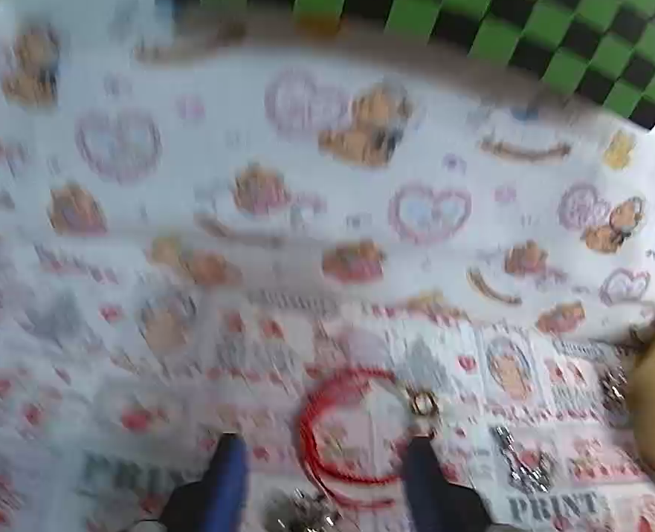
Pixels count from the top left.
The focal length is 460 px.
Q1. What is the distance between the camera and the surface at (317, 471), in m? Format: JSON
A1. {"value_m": 0.159}

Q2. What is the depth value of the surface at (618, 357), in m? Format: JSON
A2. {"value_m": 0.250}

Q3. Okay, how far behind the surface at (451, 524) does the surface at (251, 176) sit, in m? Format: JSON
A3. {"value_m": 0.099}

